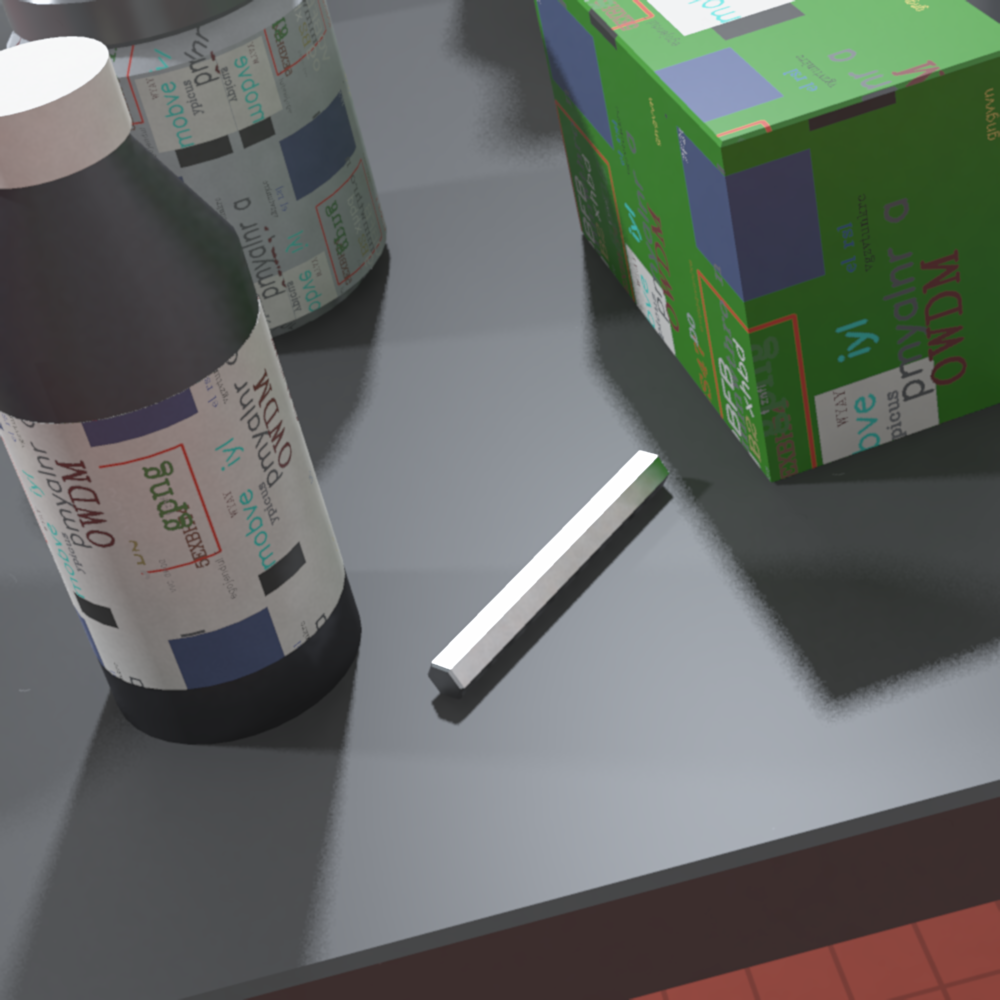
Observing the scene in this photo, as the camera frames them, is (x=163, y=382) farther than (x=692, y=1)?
No

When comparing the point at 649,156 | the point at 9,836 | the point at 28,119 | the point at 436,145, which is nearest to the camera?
the point at 28,119

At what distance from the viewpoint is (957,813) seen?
1.117 feet

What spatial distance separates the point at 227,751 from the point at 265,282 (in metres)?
0.152

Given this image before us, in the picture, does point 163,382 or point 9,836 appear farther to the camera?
point 9,836

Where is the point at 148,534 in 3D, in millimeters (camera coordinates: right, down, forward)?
(-64, 6, 358)

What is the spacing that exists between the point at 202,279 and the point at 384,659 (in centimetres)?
9.5

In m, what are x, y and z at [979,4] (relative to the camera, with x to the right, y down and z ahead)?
(0.138, -0.142, 0.566)

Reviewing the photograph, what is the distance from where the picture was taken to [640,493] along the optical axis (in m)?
0.417

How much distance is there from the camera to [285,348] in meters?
0.507

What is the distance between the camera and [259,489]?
1.196 feet

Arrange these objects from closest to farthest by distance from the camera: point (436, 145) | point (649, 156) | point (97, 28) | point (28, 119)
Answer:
point (28, 119)
point (649, 156)
point (97, 28)
point (436, 145)

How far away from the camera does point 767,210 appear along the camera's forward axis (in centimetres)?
38.3

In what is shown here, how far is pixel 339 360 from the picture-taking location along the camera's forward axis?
1.629 ft

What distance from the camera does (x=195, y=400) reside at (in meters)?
0.348

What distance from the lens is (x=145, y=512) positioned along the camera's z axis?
35.5 centimetres

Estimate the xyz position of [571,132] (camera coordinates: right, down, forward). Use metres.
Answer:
(0.018, -0.092, 0.494)

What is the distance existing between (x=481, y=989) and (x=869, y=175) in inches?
6.76

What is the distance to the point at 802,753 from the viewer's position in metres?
0.355

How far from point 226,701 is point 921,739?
5.19 inches

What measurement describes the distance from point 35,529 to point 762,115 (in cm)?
19.8

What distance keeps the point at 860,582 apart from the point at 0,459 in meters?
0.222

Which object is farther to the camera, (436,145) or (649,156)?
(436,145)
